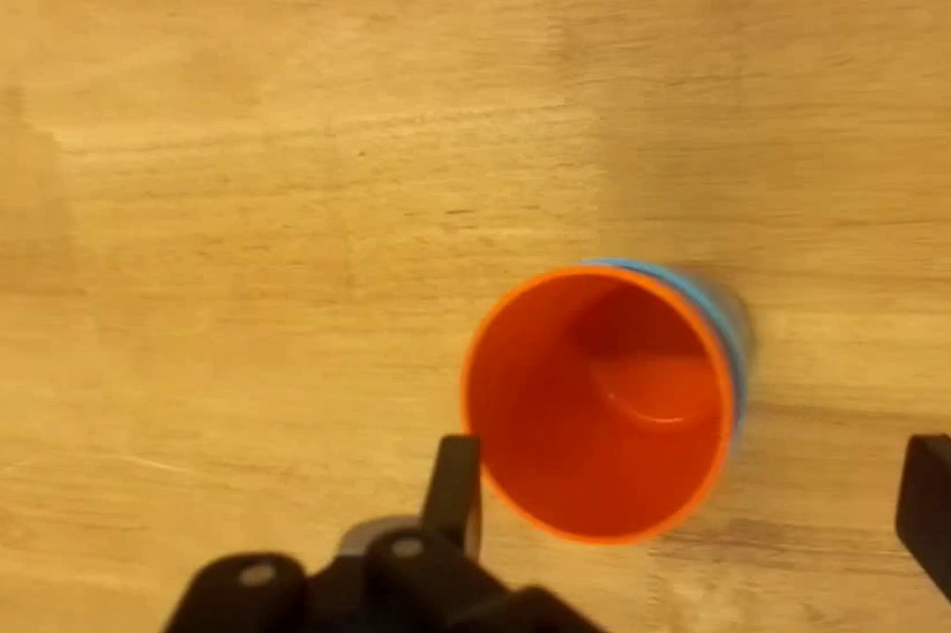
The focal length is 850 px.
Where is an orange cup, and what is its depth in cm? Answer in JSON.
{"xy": [601, 402], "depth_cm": 32.0}
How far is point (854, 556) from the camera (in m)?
0.318
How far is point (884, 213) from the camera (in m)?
0.291
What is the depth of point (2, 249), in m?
0.416
